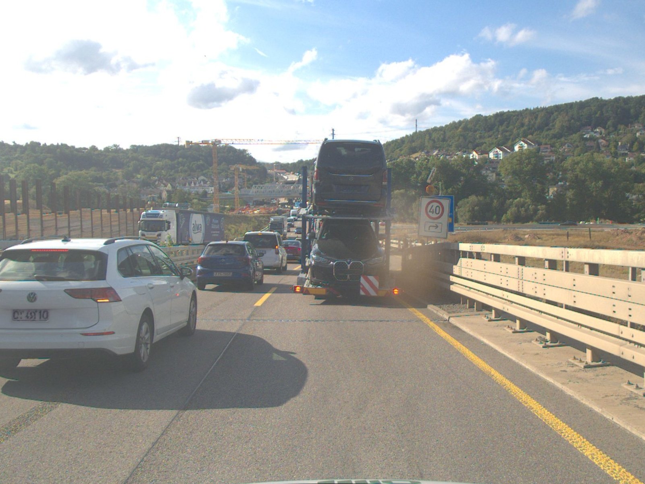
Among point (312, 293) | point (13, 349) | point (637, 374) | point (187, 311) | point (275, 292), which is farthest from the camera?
point (275, 292)

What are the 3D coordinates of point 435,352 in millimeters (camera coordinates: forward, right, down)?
(8781, 1521, 1420)

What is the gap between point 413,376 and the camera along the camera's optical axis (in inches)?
287

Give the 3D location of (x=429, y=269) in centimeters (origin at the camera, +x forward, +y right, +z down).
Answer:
(1729, 286, 69)

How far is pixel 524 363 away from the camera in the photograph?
7.91m

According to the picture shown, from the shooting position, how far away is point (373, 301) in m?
15.7

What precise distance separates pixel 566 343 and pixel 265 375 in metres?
4.19

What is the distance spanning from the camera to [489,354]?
8508 mm

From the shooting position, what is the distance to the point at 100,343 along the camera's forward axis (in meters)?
6.40

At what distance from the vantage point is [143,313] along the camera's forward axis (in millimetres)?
7601

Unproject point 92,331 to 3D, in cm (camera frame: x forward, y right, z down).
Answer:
(640, -224, 83)

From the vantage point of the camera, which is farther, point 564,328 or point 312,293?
point 312,293

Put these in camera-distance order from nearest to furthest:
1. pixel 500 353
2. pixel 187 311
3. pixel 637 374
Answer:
pixel 637 374, pixel 500 353, pixel 187 311

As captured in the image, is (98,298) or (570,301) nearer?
(98,298)

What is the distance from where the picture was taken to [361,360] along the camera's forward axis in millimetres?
8144

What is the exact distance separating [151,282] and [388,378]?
302 cm

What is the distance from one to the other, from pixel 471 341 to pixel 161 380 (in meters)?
4.77

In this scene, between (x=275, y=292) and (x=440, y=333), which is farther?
(x=275, y=292)

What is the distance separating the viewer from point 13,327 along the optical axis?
6.34 metres

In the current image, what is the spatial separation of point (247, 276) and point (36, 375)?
12.6m

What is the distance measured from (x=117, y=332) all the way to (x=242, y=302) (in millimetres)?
8877

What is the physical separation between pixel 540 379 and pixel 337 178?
9.10 metres

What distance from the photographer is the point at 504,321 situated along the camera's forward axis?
1125 centimetres
